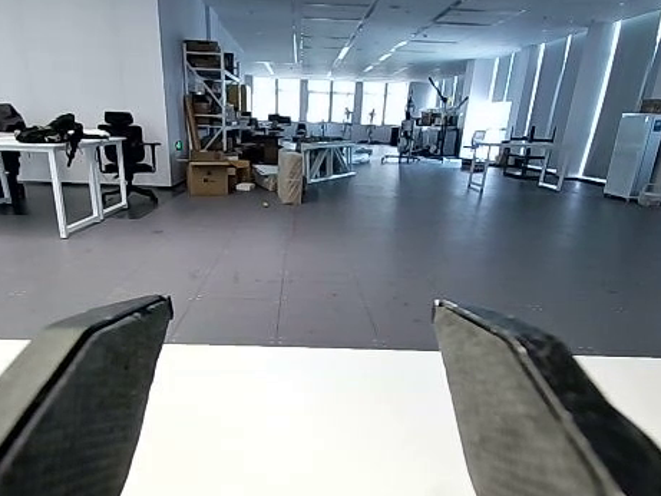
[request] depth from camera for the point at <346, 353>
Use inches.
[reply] Depth: 18 inches.
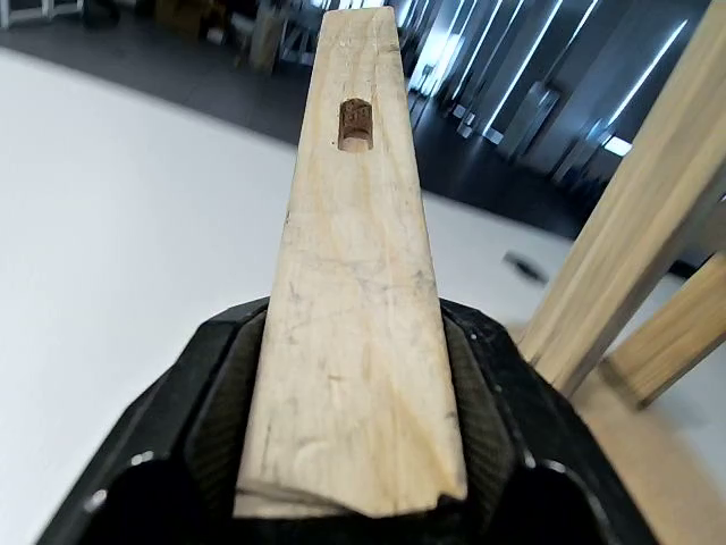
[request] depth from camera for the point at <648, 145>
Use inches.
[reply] Depth: 5 inches.
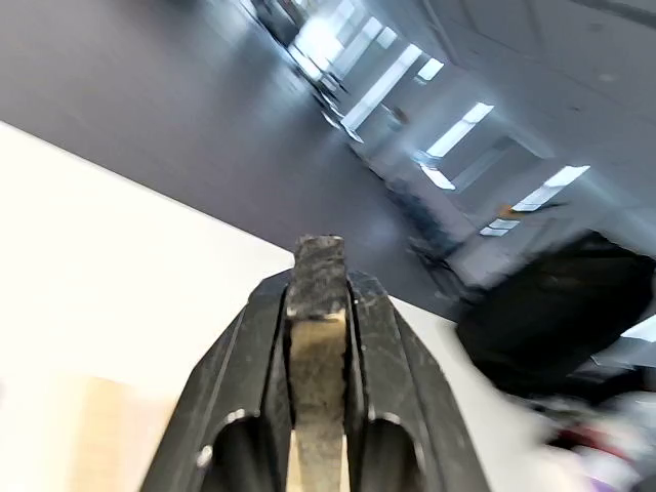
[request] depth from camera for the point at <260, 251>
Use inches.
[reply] Depth: 18 inches.
